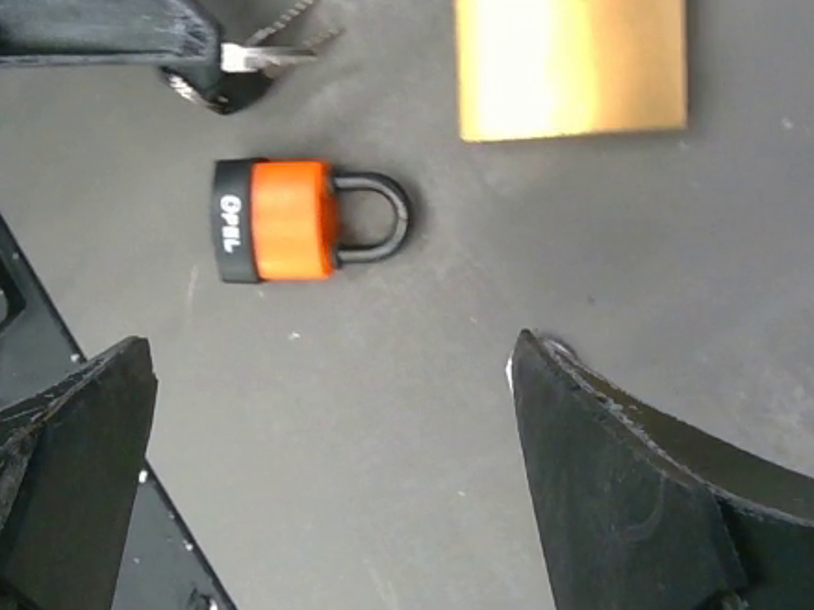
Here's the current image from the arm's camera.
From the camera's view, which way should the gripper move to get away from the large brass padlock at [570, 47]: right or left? left
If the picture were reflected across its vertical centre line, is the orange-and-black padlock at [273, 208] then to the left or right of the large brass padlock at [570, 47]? right
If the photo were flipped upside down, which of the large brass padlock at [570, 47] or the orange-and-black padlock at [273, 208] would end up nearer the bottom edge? the large brass padlock
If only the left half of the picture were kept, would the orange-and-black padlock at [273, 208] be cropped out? no
